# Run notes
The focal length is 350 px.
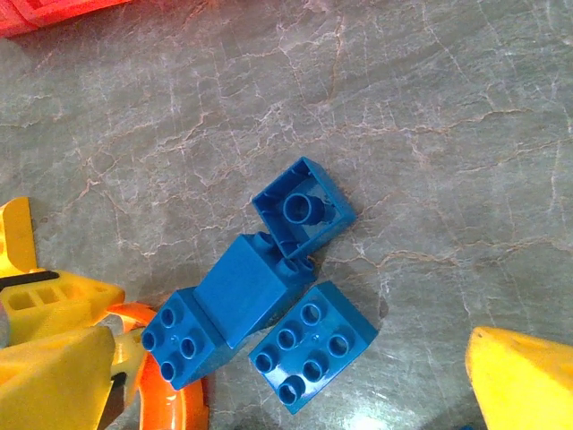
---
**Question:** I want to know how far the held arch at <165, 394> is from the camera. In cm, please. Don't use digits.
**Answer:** eighteen centimetres

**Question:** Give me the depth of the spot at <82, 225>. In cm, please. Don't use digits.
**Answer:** twenty-five centimetres

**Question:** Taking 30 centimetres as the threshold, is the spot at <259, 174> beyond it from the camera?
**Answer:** nope

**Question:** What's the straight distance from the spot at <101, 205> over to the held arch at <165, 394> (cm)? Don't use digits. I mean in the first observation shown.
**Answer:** thirteen centimetres

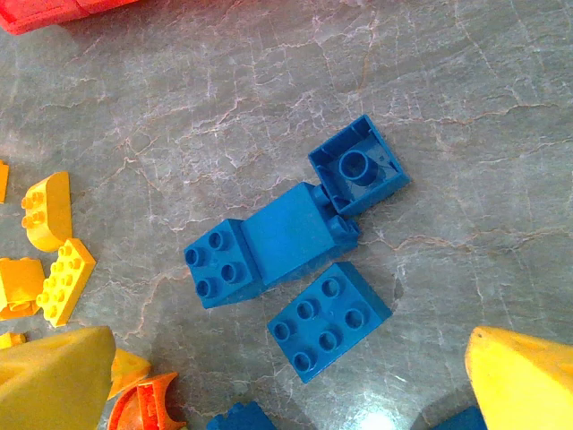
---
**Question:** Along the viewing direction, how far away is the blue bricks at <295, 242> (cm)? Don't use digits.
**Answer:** fifteen centimetres

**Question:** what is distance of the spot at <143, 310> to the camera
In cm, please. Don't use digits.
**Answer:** twenty-four centimetres

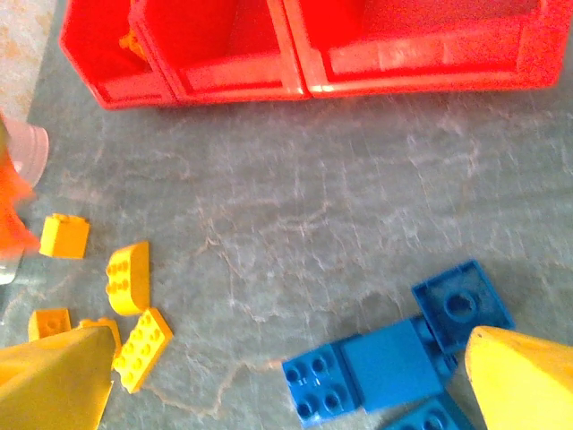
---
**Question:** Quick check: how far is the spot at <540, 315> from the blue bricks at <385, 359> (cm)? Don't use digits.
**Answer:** seven centimetres

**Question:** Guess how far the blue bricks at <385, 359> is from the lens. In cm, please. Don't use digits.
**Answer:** sixteen centimetres

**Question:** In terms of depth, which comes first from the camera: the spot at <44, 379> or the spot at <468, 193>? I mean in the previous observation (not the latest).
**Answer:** the spot at <44, 379>

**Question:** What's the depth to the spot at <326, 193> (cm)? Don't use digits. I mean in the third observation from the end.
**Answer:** fourteen centimetres

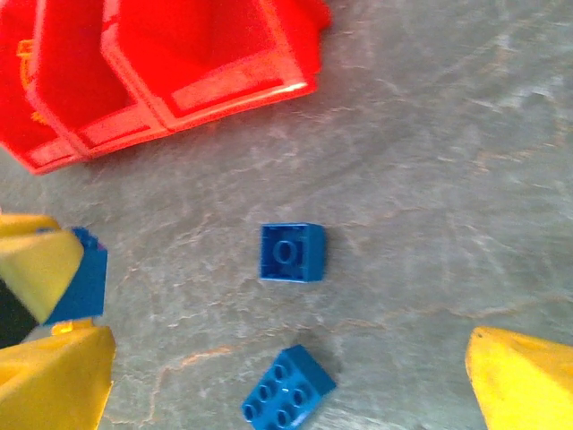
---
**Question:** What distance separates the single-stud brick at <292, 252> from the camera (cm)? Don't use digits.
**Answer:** nineteen centimetres

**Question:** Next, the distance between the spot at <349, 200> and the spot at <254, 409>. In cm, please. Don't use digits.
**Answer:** thirteen centimetres

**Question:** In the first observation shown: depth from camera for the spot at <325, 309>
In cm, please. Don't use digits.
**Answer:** fourteen centimetres

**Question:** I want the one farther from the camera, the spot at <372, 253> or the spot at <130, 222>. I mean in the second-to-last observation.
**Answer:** the spot at <130, 222>

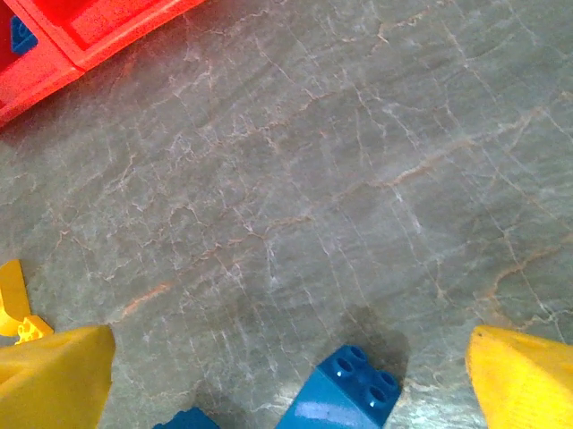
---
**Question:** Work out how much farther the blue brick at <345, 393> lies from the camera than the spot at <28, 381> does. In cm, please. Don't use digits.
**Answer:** seven centimetres

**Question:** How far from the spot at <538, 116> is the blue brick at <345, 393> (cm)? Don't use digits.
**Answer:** thirteen centimetres

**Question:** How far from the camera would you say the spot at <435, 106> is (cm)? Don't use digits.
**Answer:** fifteen centimetres

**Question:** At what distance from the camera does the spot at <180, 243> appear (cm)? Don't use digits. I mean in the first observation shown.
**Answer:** twenty centimetres

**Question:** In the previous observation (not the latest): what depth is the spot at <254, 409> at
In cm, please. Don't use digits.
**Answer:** nineteen centimetres

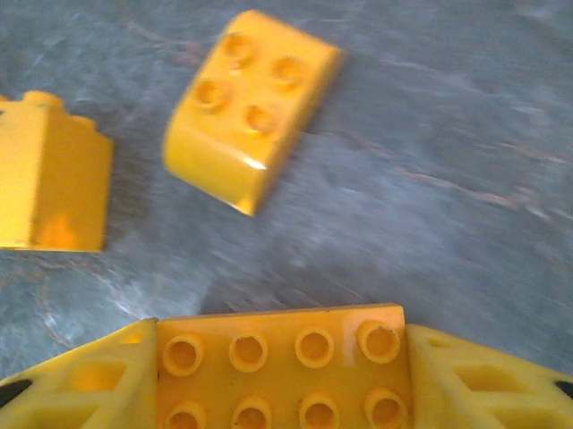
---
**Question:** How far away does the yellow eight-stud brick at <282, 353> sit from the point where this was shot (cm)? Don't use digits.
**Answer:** eight centimetres

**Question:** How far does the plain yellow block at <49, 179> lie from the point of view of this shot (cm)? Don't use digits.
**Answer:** nine centimetres

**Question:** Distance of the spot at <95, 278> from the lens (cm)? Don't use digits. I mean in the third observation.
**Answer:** thirty-six centimetres

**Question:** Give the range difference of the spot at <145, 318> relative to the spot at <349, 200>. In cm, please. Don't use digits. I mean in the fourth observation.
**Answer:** nine centimetres

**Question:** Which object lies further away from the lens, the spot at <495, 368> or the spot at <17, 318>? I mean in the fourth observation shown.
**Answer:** the spot at <17, 318>

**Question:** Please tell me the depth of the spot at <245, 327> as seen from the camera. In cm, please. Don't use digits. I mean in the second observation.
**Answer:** twenty centimetres

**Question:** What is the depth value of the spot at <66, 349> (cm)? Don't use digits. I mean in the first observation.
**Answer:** eight centimetres

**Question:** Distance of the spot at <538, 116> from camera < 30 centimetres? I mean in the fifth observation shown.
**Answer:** yep

